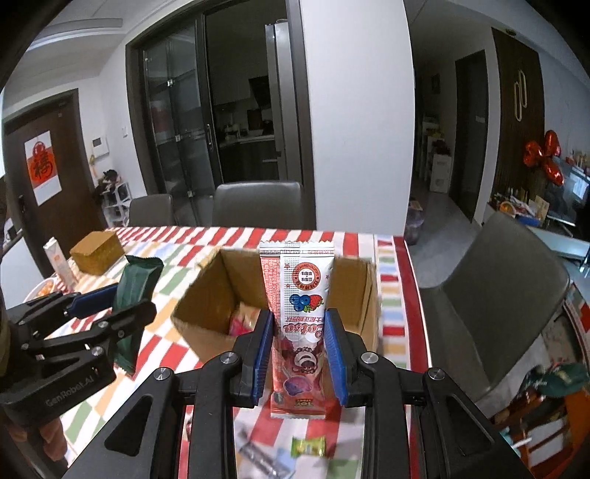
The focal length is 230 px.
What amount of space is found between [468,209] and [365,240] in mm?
2557

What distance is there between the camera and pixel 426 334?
339 millimetres

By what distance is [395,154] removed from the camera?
1.116 m

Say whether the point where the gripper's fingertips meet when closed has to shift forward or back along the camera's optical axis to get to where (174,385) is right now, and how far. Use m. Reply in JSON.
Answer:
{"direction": "back", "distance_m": 0.067}

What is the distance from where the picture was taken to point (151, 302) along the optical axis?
137 mm

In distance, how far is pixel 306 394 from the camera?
0.408ft

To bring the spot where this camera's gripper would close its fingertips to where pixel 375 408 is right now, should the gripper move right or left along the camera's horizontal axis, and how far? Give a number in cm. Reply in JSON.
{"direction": "right", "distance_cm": 2.2}

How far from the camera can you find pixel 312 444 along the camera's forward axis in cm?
21.0

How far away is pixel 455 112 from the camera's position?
6.937ft

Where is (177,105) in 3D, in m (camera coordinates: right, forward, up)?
(-0.936, 1.298, 1.152)

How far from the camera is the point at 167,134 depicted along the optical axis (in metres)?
1.467

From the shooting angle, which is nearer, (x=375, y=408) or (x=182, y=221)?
(x=375, y=408)

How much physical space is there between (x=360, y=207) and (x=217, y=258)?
118.4cm

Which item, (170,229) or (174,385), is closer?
(174,385)

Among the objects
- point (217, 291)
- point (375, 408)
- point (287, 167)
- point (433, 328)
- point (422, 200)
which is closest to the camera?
point (375, 408)

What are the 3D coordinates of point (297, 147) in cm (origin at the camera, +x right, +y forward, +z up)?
(-0.7, 135.7, 68.6)

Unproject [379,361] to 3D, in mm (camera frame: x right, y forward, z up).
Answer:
(31, 75, -41)

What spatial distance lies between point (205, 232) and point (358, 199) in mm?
954

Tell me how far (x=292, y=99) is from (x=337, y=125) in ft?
1.152

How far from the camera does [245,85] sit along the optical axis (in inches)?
109.37

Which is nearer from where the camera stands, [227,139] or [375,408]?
[375,408]

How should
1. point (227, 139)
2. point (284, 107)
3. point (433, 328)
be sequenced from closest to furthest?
point (433, 328) < point (284, 107) < point (227, 139)

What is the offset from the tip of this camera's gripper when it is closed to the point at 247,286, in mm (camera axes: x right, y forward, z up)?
(-86, 240, -17)

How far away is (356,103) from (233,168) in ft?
9.312

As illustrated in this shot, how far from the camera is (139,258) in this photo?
0.150m

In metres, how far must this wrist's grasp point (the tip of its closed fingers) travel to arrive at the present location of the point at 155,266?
0.111

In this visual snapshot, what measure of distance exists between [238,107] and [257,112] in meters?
0.361
